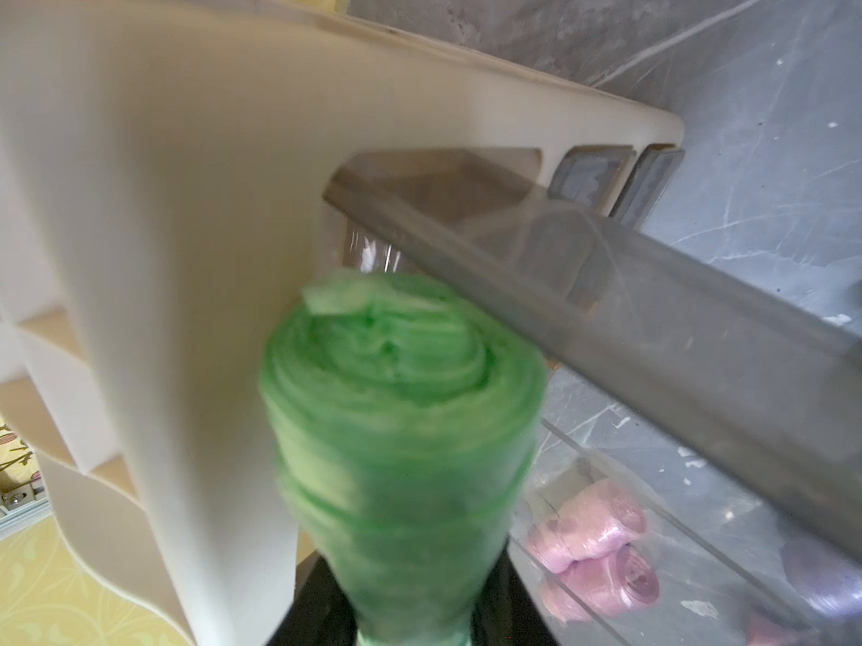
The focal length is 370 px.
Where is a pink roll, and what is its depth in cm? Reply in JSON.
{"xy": [600, 521], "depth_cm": 26.3}
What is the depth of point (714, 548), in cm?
23.8
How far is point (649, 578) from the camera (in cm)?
27.3
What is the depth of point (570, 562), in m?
0.296
